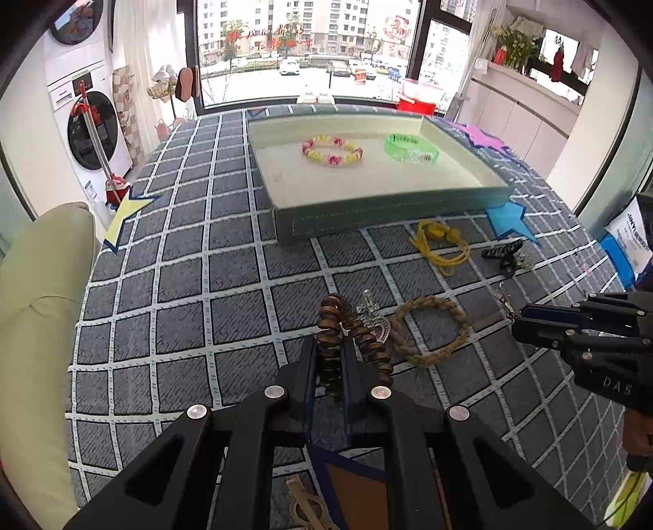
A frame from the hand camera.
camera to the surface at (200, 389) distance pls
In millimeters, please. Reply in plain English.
The surface at (200, 389) sits 124 mm from the camera.
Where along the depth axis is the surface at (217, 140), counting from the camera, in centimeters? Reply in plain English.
The distance between the lens and the surface at (217, 140) is 30.6 cm.
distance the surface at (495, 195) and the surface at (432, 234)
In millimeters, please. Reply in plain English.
Straight-line distance, the surface at (495, 195) to the surface at (432, 234): 121 mm.
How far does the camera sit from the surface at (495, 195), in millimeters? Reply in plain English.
In this image, the depth of the surface at (495, 195) is roughly 236 mm.
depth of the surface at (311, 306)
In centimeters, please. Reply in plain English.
The surface at (311, 306) has a depth from the camera of 16.4 cm.
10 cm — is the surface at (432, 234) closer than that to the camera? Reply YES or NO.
NO
